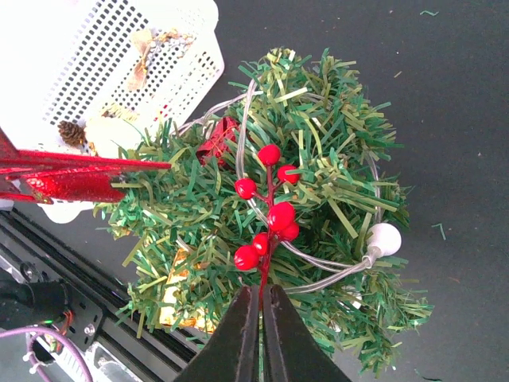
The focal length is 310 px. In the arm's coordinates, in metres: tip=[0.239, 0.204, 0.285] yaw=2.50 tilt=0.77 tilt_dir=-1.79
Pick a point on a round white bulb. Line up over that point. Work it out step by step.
Round white bulb: pixel (386, 236)
Going straight down, the gripper lands at: (260, 300)
Error right in the picture ≈ 0.038 m
Error up in the picture ≈ 0.023 m
Picture right, in the arm's axes = (cos(yaw), sin(yaw)) = (cos(2.50), sin(2.50)) = (-0.801, 0.598)
Picture up, in the arm's axes = (-sin(yaw), cos(yaw)) = (-0.598, -0.801)
Move = error right × picture right + error up × picture up = 0.038 × (-0.801, 0.598) + 0.023 × (-0.598, -0.801) = (-0.044, 0.004) m
Target = tip + move = (0.239, 0.204) + (-0.044, 0.004) = (0.195, 0.208) m
Length of the move = √((-0.044)² + 0.004²) = 0.044 m
Lined up already (within 0.02 m)? 0.044 ≥ 0.02, so no
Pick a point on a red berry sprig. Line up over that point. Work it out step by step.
Red berry sprig: pixel (283, 228)
Going straight down, the gripper lands at: (260, 300)
Error right in the picture ≈ 0.003 m
Error up in the picture ≈ 0.024 m
Picture right, in the arm's axes = (cos(yaw), sin(yaw)) = (cos(2.50), sin(2.50)) = (-0.801, 0.598)
Picture up, in the arm's axes = (-sin(yaw), cos(yaw)) = (-0.598, -0.801)
Move = error right × picture right + error up × picture up = 0.003 × (-0.801, 0.598) + 0.024 × (-0.598, -0.801) = (-0.017, -0.017) m
Target = tip + move = (0.239, 0.204) + (-0.017, -0.017) = (0.222, 0.187) m
Length of the move = √((-0.017)² + (-0.017)²) = 0.024 m
Lined up already (within 0.02 m)? 0.024 ≥ 0.02, so no
